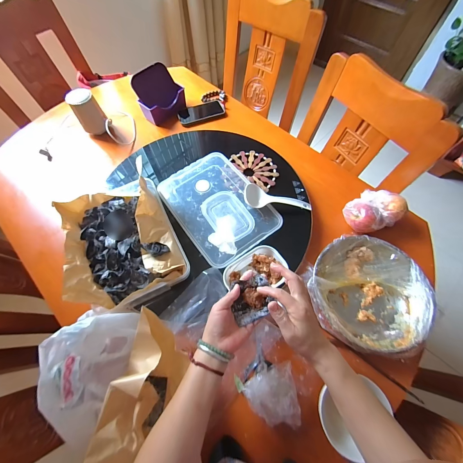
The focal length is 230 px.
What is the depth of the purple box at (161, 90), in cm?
87.6
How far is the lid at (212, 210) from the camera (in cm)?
67.0
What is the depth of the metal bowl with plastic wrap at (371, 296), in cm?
56.8
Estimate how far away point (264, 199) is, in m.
0.628
